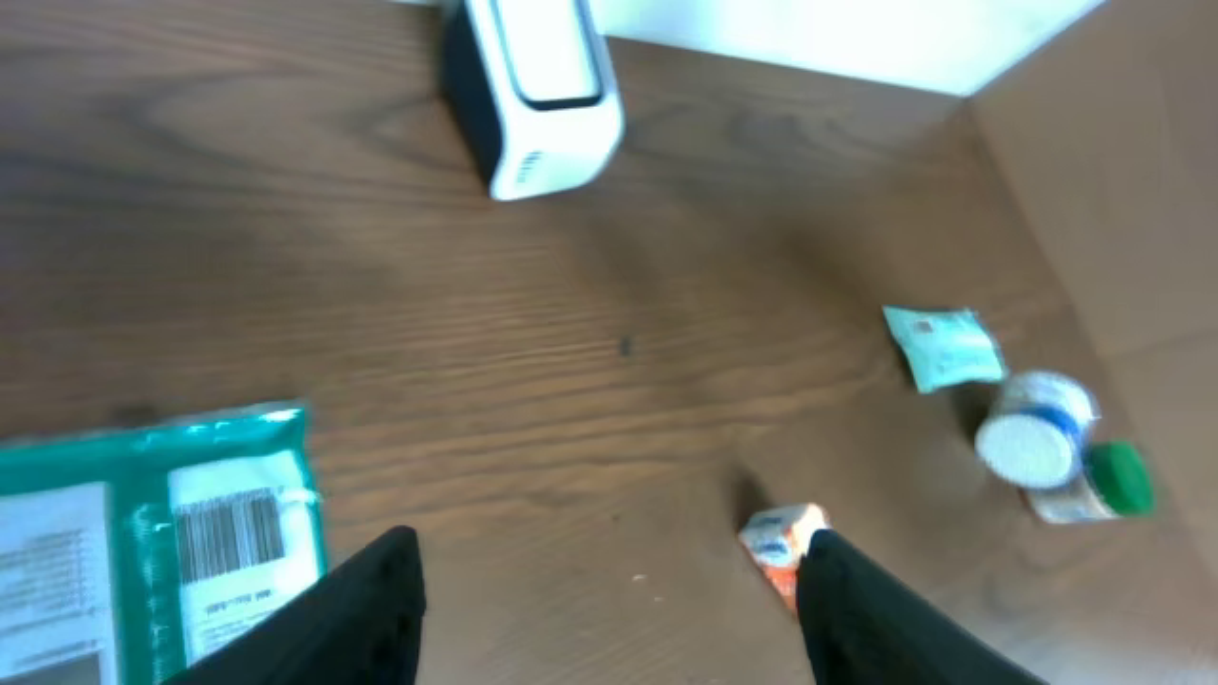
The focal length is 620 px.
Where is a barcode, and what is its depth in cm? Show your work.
Location: (231, 535)
Edges: (219, 499), (235, 570)
Apparent span = √((235 - 219)² + (570 - 499)²) = 73 px
True span ≈ 2.9 cm
Distance = focal length × true span / apparent span = 620 × 2.9 / 73 = 24.6 cm
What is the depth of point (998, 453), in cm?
56.9
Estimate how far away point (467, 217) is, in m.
0.38
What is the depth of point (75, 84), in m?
0.30
